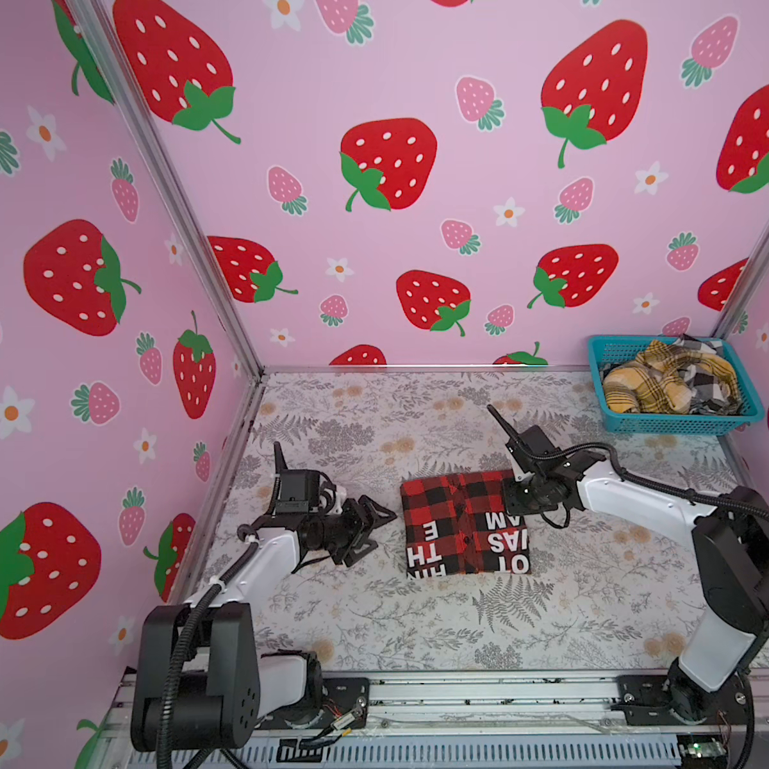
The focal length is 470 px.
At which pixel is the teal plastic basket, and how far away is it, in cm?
(605, 349), 118.0 cm
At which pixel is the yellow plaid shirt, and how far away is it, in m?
(662, 380), 1.076 m
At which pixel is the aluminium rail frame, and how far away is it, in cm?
(562, 719), 74.2 cm
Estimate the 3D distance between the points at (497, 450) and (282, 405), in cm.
53.9
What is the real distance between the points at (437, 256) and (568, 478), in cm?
59.9
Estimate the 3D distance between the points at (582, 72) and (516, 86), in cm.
10.8
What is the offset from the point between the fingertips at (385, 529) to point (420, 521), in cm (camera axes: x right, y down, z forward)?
6.1, -0.5, 4.8
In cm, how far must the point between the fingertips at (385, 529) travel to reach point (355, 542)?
9.7
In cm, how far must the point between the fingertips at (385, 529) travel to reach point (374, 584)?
10.7
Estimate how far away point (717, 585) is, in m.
0.489
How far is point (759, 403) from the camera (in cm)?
103.7
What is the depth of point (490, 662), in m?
0.794
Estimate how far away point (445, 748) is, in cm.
71.9
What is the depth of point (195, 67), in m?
0.754
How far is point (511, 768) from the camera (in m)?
0.706
